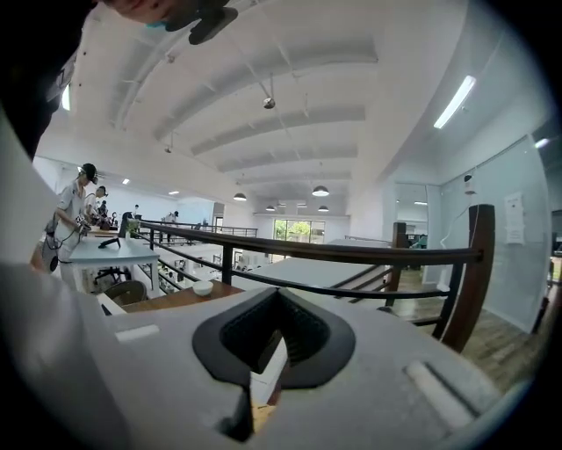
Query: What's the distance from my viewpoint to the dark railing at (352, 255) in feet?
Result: 1.8
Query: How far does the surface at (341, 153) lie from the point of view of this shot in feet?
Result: 12.4
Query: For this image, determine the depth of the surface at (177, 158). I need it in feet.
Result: 12.5
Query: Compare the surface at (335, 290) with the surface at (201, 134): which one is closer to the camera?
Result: surface at (335, 290)
